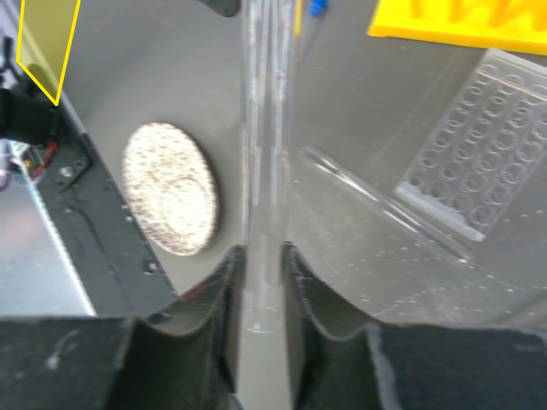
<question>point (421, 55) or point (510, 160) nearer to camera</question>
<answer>Point (510, 160)</answer>
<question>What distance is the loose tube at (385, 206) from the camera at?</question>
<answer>31.2 cm</answer>
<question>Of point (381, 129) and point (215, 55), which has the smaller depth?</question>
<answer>Point (381, 129)</answer>
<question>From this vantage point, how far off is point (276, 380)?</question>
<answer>34.2 cm</answer>
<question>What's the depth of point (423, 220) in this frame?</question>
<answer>30.0 cm</answer>
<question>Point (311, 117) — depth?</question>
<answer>34.1 cm</answer>
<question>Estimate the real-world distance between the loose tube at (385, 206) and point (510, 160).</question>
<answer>10.3 cm</answer>
